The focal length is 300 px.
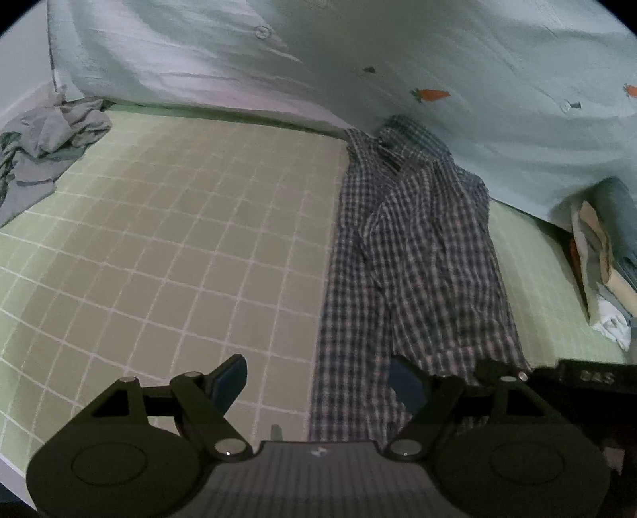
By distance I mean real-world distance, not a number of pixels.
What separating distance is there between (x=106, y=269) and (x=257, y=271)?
16.0 centimetres

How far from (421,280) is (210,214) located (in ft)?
0.799

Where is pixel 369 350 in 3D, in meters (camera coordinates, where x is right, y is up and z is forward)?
(0.046, -0.052, 0.248)

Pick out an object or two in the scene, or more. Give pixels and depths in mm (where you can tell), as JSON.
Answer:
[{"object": "dark plaid shirt", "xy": [413, 254], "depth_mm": 310}, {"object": "green checked bed cover", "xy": [168, 239], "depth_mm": 283}, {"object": "crumpled grey garment", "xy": [43, 139]}]

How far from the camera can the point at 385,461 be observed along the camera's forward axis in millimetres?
54

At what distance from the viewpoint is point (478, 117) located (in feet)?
1.402

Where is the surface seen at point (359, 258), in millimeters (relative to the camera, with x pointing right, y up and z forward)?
(46, 34, 308)

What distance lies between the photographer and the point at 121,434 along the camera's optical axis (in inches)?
2.17

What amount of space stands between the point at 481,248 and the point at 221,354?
1.049 feet

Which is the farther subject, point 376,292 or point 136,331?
point 376,292

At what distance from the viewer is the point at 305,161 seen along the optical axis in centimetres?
42.4

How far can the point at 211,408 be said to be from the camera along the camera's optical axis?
7.6 centimetres

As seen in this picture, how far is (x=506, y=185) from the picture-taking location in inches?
20.99

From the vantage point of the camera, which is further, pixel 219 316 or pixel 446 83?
pixel 446 83

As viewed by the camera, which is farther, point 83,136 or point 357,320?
point 83,136

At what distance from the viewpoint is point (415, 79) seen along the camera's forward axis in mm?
400

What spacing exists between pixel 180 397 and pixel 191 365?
154 millimetres

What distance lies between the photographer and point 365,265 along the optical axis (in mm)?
303
